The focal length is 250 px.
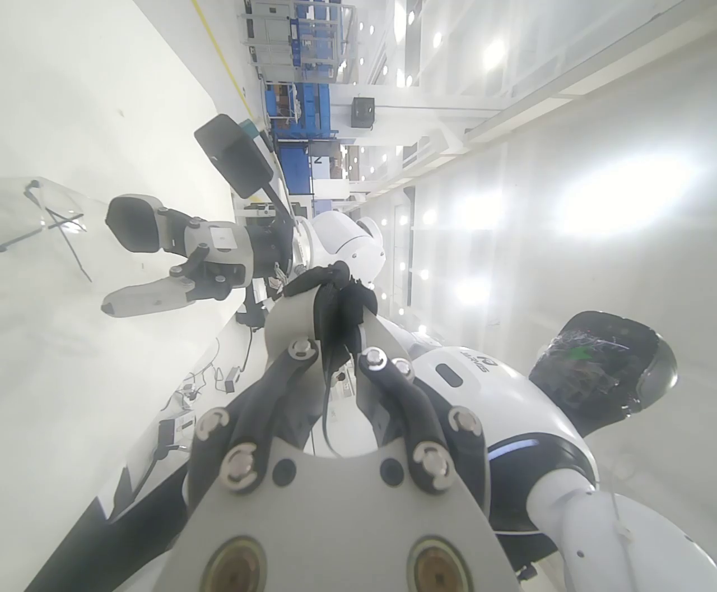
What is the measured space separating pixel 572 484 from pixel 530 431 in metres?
0.07

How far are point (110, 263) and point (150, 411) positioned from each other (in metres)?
0.21

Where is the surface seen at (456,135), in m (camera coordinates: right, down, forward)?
(2.081, -2.960, 4.665)

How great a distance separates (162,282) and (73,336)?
156mm

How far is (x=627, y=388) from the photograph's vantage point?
0.45 m

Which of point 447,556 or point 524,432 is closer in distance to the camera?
point 447,556

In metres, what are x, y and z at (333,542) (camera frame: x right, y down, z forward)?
(-0.002, 0.050, 0.050)

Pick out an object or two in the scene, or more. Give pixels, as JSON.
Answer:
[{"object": "black strip", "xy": [336, 303]}]

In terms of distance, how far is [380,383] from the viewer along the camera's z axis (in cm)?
8.4

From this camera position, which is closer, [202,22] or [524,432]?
[524,432]

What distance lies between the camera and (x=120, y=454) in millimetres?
300

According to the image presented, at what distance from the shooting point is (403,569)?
4.7 centimetres

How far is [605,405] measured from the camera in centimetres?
45.9

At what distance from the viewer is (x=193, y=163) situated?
0.55 m

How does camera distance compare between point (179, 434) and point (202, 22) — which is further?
point (202, 22)

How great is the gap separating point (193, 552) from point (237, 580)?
10 mm

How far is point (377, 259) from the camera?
1.087 feet

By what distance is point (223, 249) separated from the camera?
234mm
